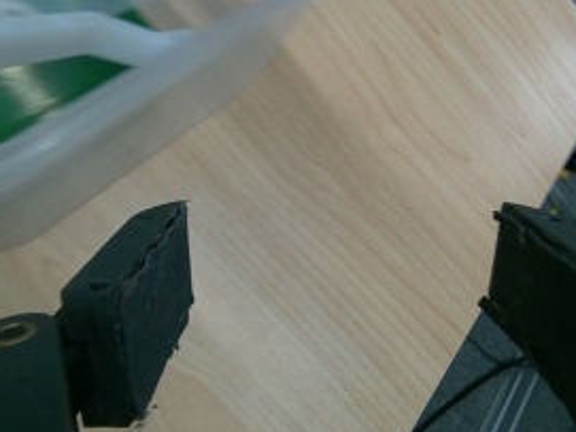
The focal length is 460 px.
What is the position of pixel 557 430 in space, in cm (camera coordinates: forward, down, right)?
(107.0, 50.3, 63.4)

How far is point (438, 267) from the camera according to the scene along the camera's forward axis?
0.873 feet

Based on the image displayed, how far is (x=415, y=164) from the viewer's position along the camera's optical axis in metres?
0.278

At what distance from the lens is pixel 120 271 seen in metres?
0.074

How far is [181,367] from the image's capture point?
196mm

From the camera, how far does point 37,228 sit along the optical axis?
0.612 ft

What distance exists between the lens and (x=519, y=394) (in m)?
1.051

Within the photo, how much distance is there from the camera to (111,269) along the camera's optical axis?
74 mm

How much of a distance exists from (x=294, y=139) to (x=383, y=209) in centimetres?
6.4

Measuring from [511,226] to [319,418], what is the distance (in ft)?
0.515

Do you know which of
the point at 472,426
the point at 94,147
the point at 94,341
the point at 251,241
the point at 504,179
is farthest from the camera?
the point at 472,426

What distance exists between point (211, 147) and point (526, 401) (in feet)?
3.653

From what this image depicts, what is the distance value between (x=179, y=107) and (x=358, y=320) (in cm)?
13.8

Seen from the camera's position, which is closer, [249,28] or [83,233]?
[83,233]

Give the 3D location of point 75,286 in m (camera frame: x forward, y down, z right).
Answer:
(0.069, 0.010, -0.031)

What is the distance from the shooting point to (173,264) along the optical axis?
9.2 cm

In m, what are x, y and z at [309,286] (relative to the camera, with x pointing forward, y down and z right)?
(0.230, 0.035, 0.011)

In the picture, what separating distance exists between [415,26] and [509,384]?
99.0 centimetres

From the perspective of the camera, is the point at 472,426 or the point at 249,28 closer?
the point at 249,28

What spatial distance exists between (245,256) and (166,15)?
12.8 cm

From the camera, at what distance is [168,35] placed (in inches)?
9.06

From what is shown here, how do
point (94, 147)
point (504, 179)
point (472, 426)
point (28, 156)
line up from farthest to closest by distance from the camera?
point (472, 426), point (504, 179), point (94, 147), point (28, 156)

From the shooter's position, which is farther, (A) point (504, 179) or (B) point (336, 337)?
(A) point (504, 179)
